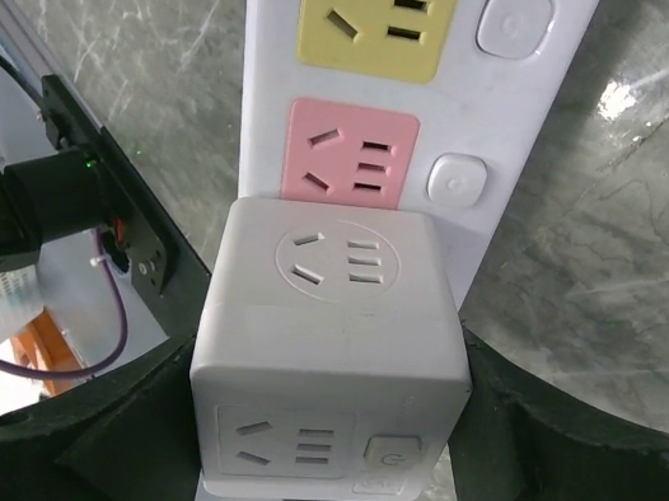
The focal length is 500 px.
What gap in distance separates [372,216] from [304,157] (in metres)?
0.024

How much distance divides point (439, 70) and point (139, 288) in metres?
0.394

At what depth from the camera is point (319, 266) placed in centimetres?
12.2

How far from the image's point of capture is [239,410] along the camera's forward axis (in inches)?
4.17

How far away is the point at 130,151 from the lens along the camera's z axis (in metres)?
0.377

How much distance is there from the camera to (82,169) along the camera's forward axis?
38.7 cm

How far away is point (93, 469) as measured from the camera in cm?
7.5

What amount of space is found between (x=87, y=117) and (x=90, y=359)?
472mm

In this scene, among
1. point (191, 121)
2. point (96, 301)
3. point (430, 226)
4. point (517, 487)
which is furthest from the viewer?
point (96, 301)

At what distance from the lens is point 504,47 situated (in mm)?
118

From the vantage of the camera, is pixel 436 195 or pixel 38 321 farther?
pixel 38 321

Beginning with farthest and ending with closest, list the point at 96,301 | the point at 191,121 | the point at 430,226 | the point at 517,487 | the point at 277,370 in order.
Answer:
the point at 96,301 > the point at 191,121 > the point at 430,226 > the point at 277,370 > the point at 517,487

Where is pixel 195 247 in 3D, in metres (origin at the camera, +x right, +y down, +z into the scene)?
(-0.098, -0.002, 0.354)

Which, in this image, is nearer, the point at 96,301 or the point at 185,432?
the point at 185,432

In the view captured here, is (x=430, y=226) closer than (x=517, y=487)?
No

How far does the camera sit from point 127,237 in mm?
411

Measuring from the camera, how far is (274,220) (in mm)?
134

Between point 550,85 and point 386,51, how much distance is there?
1.66 inches

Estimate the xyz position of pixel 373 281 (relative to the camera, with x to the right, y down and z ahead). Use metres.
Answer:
(0.009, 0.008, 0.121)

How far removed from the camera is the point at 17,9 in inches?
17.22

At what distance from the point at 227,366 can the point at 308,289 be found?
27 mm

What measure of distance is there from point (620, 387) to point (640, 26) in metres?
0.109

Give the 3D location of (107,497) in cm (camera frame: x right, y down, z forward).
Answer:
(-3.6, 4.0, 7.9)
